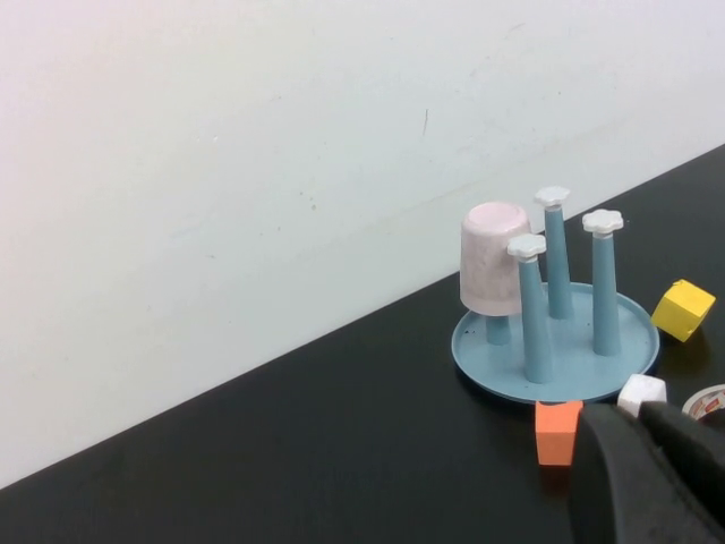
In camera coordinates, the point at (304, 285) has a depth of 75 centimetres.
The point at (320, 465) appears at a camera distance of 59 centimetres.
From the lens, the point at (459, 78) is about 76 centimetres away.
